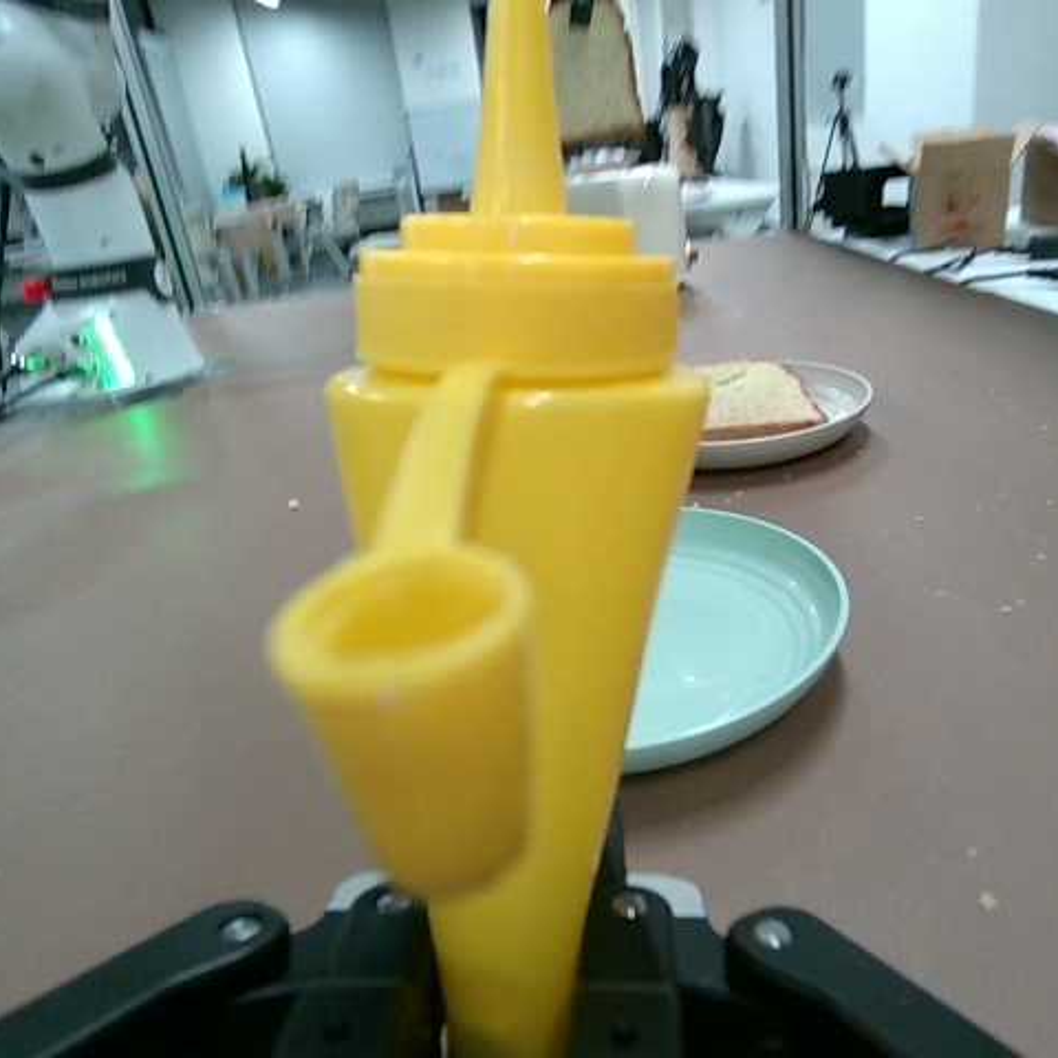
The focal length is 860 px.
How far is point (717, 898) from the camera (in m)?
0.250
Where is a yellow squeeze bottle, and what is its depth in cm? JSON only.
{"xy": [516, 417], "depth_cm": 7.4}
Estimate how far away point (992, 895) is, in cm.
23.8
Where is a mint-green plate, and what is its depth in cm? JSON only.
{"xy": [752, 600], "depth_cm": 38.9}
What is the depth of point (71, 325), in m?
0.958
